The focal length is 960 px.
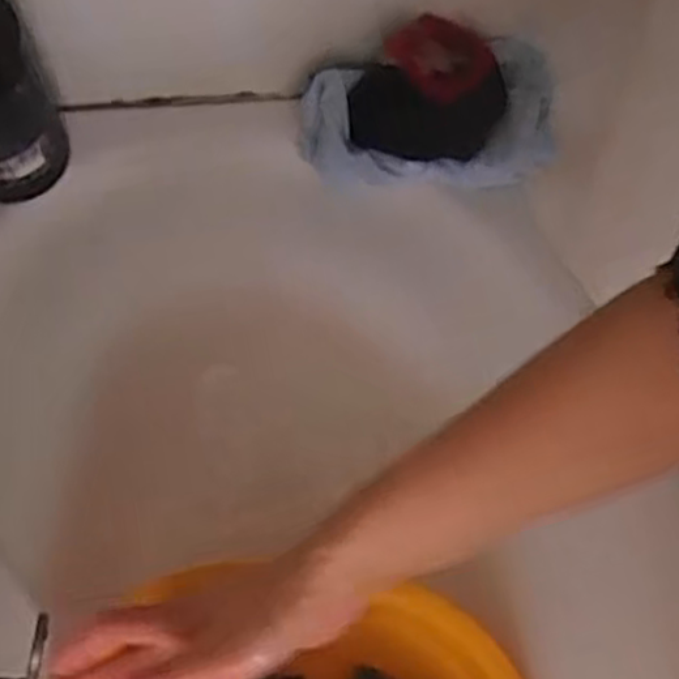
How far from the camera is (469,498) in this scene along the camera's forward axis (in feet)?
1.404

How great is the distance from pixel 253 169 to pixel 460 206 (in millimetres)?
145

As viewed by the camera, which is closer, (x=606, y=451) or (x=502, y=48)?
(x=606, y=451)

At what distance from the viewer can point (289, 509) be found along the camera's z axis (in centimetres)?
71.7

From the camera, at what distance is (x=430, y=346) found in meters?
0.717

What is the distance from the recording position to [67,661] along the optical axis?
1.577 feet

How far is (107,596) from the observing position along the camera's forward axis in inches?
26.59

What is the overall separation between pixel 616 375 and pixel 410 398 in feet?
1.068

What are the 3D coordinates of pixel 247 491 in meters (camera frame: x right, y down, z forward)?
(-0.068, 0.113, 0.711)

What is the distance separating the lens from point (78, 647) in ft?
1.571

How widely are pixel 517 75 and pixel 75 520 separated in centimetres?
43.7

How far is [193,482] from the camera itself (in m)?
0.701

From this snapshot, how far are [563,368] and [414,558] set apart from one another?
11.1 cm

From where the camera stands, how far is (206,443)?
701 millimetres

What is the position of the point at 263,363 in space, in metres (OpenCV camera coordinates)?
(-0.055, 0.018, 0.699)

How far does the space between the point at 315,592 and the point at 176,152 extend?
367 mm

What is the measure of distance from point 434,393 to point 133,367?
225 mm

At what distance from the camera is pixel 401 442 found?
28.86 inches

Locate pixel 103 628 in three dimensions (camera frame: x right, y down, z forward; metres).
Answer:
(-0.117, 0.145, 0.478)
